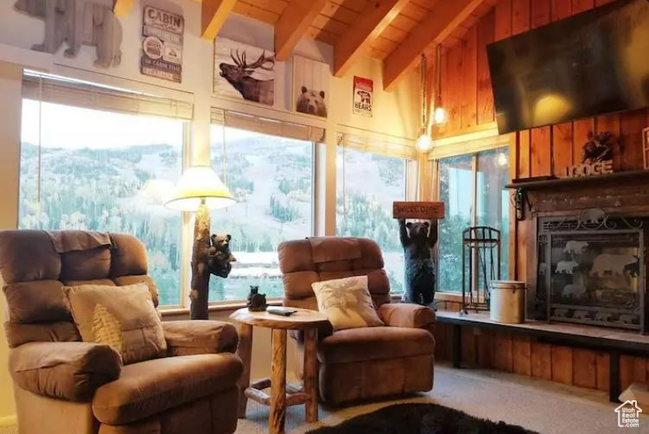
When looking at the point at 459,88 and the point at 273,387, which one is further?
the point at 459,88

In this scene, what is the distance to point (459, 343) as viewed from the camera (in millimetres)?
4230

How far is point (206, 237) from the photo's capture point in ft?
10.3

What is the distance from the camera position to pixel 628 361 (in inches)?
137

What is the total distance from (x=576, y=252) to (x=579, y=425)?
4.54 feet

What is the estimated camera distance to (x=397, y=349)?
324cm

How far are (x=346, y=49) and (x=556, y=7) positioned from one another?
170 cm

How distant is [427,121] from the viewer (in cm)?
493

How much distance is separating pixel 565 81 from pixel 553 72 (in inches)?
4.8

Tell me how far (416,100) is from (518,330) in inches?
98.3

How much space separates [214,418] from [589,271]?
287 centimetres

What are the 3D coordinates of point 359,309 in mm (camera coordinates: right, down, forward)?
(243, 632, 3469)

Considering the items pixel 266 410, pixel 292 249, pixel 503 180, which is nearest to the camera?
pixel 266 410

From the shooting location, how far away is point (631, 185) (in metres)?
3.48

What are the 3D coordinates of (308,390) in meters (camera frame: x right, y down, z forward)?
(-0.09, 0.99, 2.88)

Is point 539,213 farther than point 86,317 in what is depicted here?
Yes

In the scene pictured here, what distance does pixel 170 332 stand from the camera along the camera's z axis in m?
2.62

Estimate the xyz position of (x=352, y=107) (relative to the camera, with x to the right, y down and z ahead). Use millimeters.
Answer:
(252, -994, 4594)

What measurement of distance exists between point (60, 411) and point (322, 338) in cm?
150

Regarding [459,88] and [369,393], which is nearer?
[369,393]

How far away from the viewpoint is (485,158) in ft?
15.1

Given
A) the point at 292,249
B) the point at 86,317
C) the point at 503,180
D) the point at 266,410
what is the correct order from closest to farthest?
the point at 86,317 → the point at 266,410 → the point at 292,249 → the point at 503,180

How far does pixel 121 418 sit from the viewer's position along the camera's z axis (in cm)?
190
